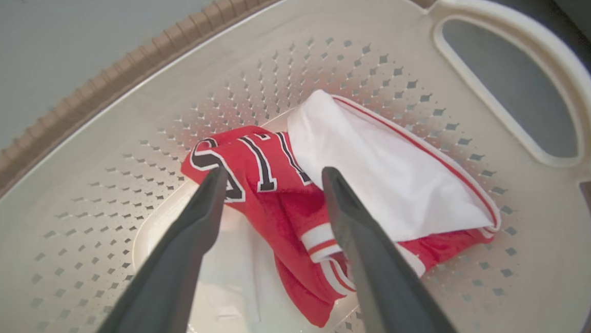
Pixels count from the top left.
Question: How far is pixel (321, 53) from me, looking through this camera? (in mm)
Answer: About 177 mm.

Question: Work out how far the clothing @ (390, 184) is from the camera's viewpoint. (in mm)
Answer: Estimated at 167 mm.

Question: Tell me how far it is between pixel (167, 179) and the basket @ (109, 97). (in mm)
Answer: Around 111 mm, point to point.

